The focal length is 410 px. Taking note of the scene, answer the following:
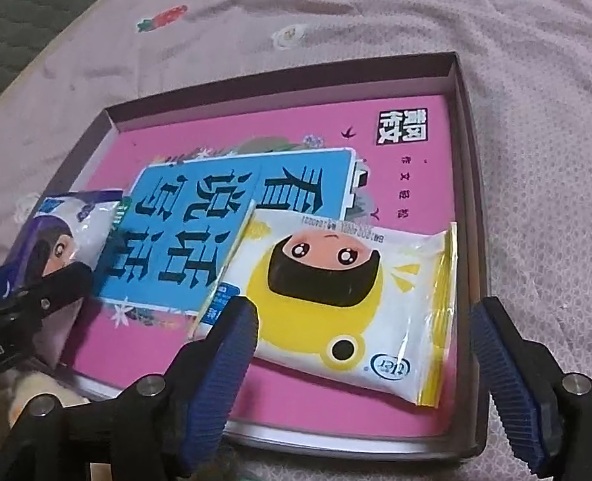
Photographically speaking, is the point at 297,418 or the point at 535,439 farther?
the point at 297,418

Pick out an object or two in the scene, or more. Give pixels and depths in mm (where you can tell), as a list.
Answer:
- box (471, 174)
- yellow-and-white wipes packet (355, 306): 162 mm

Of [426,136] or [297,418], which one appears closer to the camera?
[297,418]

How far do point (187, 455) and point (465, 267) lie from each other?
0.13 metres

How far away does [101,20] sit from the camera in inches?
21.62

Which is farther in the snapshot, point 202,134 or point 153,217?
point 202,134

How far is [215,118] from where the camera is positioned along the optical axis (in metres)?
0.31

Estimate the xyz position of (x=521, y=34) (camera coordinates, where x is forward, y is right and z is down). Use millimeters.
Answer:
(236, 162, -150)

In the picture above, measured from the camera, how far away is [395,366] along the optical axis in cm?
14.3

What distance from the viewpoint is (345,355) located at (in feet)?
0.49

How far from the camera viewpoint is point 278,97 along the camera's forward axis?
28.2 centimetres

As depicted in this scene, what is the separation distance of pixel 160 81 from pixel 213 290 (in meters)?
0.27

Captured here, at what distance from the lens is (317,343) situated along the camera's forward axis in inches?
6.20

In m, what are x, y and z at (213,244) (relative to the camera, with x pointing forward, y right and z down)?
(0.229, -0.047, 0.003)

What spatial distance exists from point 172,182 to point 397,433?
0.21 m

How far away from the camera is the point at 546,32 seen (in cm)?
23.2

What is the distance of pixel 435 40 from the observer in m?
0.27

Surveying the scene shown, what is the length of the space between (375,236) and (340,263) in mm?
21
